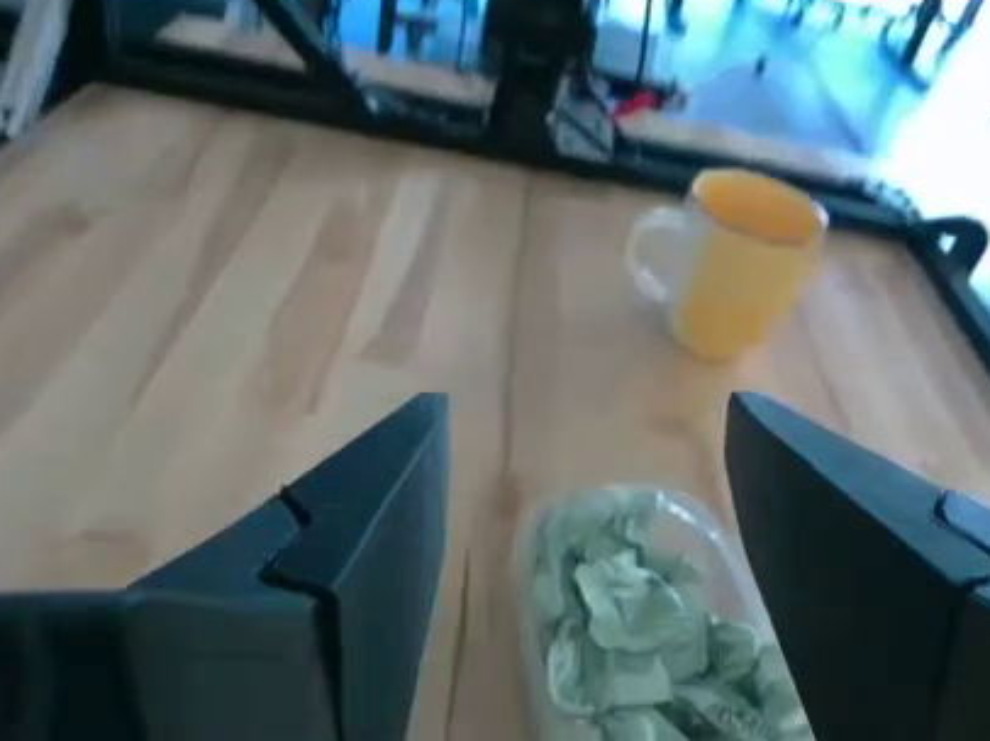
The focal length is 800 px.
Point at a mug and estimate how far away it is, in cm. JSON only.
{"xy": [737, 264], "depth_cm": 46.1}
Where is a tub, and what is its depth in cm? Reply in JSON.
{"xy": [640, 595], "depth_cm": 30.0}
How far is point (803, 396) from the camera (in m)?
0.51
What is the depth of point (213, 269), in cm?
49.4
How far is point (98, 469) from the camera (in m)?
0.36
